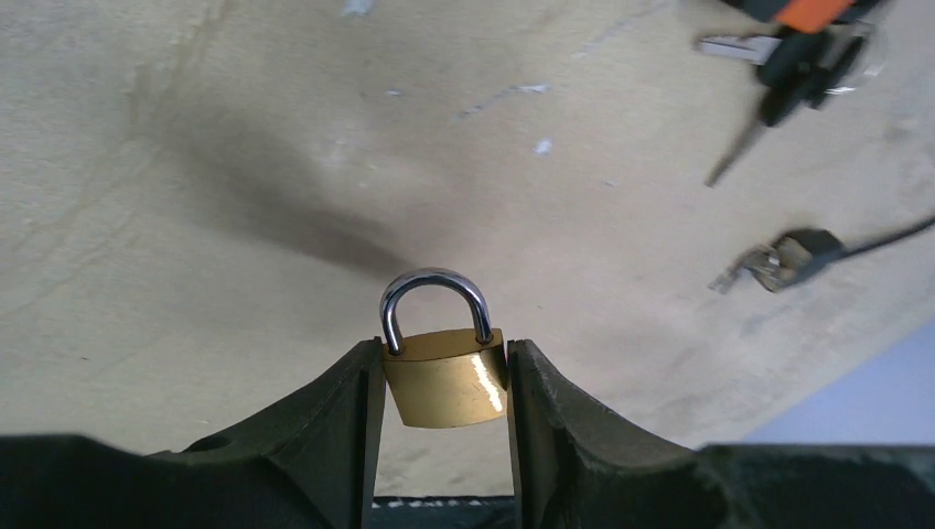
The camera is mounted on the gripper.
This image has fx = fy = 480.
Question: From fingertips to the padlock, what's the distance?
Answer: 7 mm

